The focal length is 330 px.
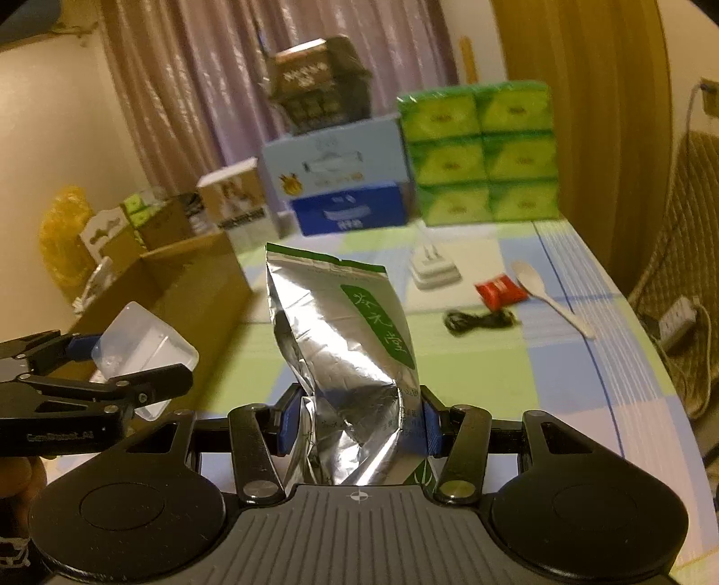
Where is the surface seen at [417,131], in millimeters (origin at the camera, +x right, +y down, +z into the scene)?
(99, -304, 507)

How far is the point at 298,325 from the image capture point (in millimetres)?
128

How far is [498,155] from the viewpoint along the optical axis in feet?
1.613

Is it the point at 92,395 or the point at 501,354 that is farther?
the point at 501,354

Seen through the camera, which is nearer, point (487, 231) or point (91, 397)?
point (91, 397)

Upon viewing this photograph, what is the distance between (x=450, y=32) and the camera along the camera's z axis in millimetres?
1027

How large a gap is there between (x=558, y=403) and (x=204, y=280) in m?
0.457

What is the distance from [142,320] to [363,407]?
0.603 feet

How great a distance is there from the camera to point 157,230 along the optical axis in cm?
119.5

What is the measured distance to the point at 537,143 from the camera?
1.498 ft

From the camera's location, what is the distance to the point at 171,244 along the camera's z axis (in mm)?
1290

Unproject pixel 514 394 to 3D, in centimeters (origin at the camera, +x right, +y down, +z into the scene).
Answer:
(15.4, 8.3, 30.0)

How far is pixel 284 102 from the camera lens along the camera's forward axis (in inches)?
20.79

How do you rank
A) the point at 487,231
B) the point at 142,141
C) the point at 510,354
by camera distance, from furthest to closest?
the point at 142,141 > the point at 487,231 > the point at 510,354

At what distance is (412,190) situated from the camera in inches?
24.70

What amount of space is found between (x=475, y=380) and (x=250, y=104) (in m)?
1.671

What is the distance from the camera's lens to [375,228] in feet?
2.162

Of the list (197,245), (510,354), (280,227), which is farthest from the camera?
(280,227)

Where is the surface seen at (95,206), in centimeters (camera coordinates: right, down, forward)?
(-153.1, -60.3, 143.3)

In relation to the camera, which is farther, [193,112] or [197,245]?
[193,112]

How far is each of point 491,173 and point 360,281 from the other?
0.488 metres

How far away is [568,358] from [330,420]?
311 millimetres

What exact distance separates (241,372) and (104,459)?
386 millimetres
